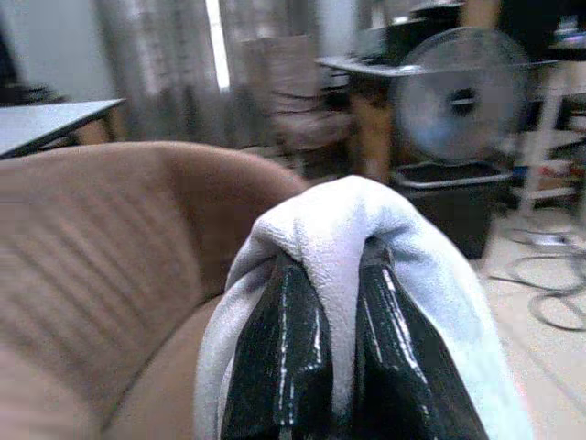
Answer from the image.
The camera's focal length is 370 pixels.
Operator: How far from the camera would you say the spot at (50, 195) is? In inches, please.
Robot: 22.9
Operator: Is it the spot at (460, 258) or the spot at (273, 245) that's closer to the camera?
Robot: spot at (273, 245)
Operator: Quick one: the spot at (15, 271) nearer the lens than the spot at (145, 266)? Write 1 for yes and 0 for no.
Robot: 1
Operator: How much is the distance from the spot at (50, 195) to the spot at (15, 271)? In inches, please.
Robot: 5.5
